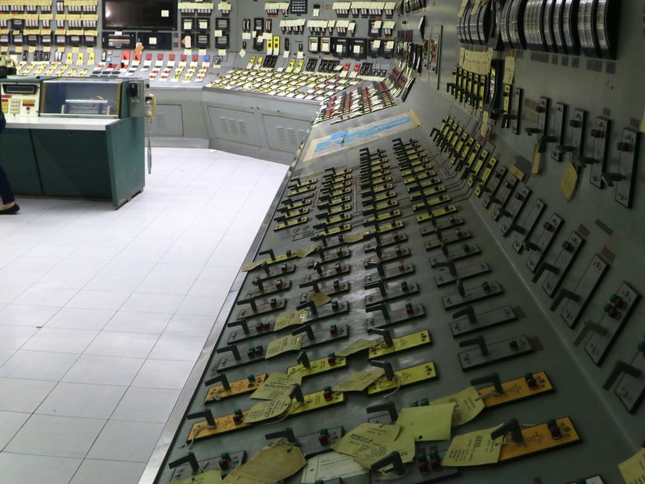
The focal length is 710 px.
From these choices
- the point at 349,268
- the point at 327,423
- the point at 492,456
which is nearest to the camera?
the point at 492,456

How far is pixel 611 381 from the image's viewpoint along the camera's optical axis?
1.26 m

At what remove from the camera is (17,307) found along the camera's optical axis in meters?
4.53

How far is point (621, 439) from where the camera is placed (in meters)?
1.21

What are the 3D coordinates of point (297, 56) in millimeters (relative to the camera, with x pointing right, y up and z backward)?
(-363, 2688, -10162)

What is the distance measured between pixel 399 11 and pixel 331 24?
79.0 inches

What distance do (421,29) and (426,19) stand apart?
0.28 metres

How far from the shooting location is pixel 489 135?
9.17 ft

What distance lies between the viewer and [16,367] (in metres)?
3.73

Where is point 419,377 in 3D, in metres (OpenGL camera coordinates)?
(0.22, -0.30, -1.59)

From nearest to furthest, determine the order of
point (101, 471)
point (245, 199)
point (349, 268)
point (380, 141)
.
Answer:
1. point (349, 268)
2. point (101, 471)
3. point (380, 141)
4. point (245, 199)

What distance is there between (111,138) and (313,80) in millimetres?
3435

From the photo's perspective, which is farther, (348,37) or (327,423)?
(348,37)

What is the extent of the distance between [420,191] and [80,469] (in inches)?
70.5

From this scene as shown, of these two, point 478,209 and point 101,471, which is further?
point 101,471

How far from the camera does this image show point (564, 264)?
5.47ft

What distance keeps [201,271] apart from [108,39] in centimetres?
733

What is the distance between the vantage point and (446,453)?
1331 millimetres

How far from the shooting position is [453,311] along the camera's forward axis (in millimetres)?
1825

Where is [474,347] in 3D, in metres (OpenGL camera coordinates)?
(0.35, -0.24, -1.62)

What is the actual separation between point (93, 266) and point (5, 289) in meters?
0.72

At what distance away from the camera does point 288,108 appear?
8.94m

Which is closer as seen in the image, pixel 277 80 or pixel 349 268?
pixel 349 268
